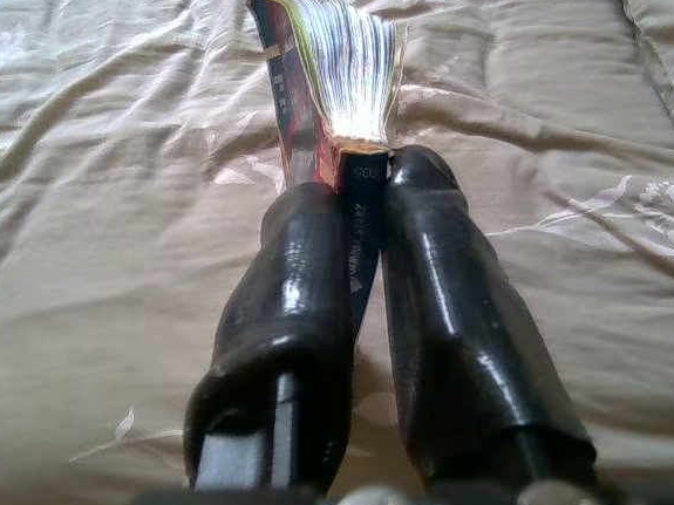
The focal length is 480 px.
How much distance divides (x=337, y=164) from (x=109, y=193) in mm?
357

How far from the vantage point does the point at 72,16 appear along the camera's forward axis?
48.5 centimetres

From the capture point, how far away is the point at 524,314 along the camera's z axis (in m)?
0.079

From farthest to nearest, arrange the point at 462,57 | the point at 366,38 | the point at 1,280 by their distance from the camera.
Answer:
the point at 462,57
the point at 1,280
the point at 366,38

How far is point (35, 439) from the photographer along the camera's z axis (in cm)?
31.9

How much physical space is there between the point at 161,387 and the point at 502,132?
332 mm

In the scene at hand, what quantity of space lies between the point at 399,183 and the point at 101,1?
544 mm

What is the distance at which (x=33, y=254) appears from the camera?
374 mm

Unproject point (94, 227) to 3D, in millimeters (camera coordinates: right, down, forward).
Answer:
(-194, -20, 380)

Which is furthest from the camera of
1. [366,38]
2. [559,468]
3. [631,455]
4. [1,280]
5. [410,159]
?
[1,280]

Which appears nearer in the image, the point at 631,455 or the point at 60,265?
the point at 631,455

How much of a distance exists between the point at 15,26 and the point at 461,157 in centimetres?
46.7

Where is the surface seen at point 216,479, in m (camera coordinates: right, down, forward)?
(-0.018, 0.034, 0.071)

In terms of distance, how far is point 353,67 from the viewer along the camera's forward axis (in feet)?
0.347

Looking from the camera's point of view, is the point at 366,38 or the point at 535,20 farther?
the point at 535,20

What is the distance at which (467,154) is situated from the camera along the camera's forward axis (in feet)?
1.273

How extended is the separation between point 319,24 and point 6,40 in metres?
0.514

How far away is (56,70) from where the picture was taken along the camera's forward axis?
454 millimetres

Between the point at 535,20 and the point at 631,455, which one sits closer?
the point at 631,455

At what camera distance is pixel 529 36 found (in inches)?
17.50

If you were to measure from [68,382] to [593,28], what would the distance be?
541mm

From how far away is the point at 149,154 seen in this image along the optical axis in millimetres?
405

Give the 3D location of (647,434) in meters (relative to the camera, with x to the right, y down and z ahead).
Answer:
(0.203, 0.119, 0.302)
